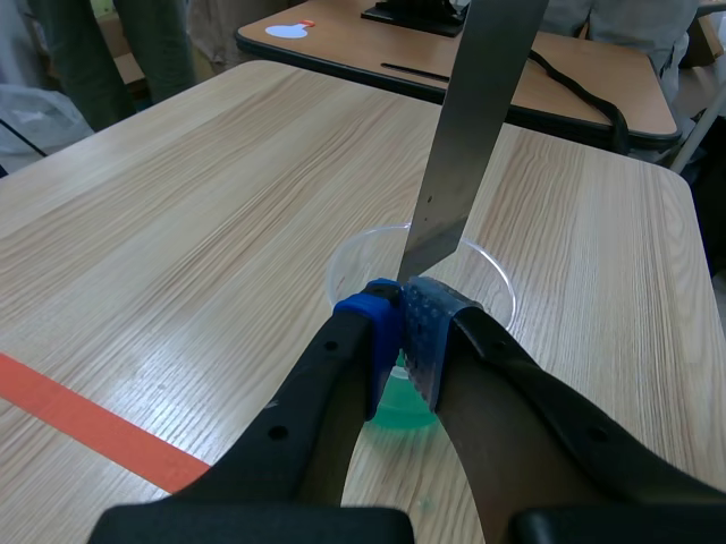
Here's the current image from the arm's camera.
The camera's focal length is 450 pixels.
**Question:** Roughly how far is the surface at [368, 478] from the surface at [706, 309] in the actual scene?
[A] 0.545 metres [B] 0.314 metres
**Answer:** [B] 0.314 metres

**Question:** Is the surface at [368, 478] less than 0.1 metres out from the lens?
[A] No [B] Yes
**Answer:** [A] No

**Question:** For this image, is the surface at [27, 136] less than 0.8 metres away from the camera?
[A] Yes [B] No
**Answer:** [B] No

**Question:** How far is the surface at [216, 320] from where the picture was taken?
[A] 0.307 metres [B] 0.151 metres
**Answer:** [A] 0.307 metres

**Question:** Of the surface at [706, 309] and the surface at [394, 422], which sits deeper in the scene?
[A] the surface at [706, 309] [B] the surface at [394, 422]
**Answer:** [A] the surface at [706, 309]

